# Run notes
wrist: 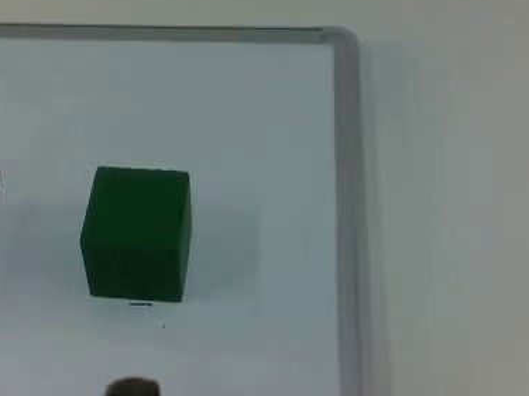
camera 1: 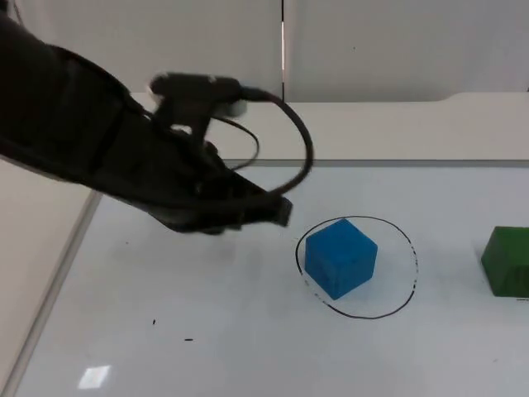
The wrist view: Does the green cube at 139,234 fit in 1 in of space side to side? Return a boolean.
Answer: false
